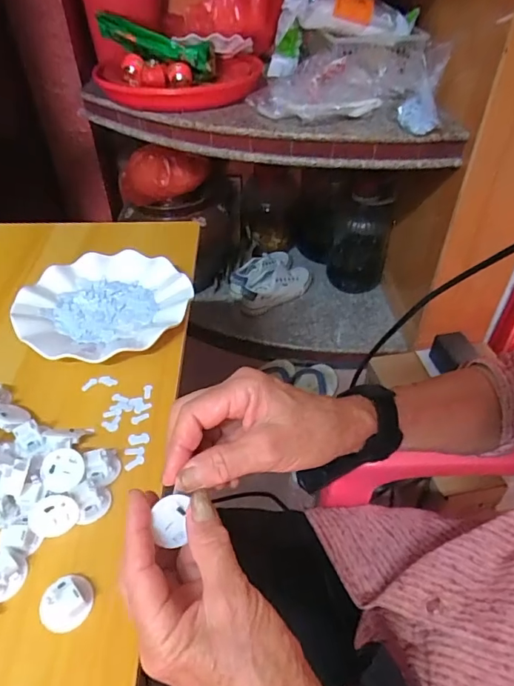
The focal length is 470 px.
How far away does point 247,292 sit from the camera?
1264mm

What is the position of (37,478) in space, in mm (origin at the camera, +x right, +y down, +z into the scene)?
(-169, 104, 361)

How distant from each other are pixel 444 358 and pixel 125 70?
2.862ft

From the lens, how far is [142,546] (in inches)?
10.77

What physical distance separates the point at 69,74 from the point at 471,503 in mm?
1202

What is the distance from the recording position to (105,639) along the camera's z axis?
304 millimetres

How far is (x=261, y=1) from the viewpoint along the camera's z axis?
1001 mm

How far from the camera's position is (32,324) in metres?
0.498

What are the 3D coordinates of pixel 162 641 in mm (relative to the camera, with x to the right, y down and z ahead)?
(-50, 157, 249)

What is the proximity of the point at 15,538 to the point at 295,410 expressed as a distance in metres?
0.218

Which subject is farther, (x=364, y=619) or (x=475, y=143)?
(x=475, y=143)

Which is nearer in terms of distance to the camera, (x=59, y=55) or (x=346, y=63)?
(x=346, y=63)

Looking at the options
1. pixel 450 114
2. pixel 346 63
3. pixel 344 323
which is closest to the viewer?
pixel 346 63

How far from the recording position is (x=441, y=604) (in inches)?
13.02

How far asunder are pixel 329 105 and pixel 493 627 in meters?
0.803

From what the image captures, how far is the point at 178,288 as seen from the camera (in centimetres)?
53.7

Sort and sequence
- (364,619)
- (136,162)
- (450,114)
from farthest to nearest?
1. (136,162)
2. (450,114)
3. (364,619)

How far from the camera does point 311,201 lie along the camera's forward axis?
4.483ft

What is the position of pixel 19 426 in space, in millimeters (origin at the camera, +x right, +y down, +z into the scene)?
(-203, 71, 401)

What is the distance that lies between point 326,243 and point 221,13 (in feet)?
2.162

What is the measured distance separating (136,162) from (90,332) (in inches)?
29.57

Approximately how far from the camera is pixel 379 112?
880mm

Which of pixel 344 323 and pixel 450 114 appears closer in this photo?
pixel 450 114
